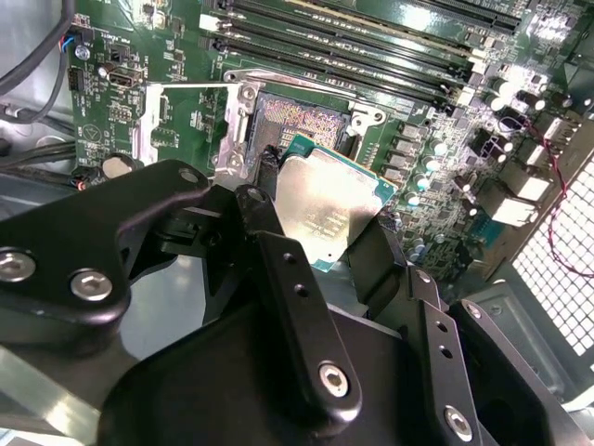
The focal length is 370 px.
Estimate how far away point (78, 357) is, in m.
0.062
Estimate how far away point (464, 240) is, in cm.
28.6
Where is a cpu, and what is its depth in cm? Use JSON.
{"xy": [324, 208], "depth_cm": 13.9}
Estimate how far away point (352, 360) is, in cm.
7.8
